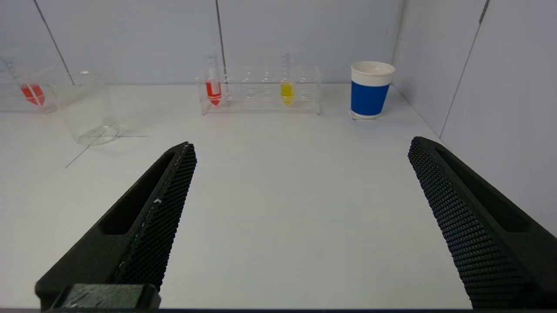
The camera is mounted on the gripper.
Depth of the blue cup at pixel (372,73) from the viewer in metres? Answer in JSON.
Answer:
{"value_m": 0.530}
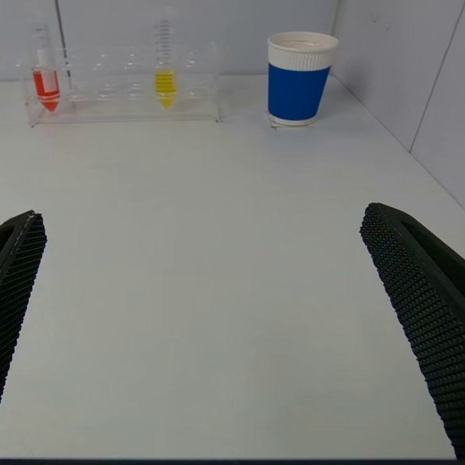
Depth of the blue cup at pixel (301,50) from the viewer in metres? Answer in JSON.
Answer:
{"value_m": 0.440}
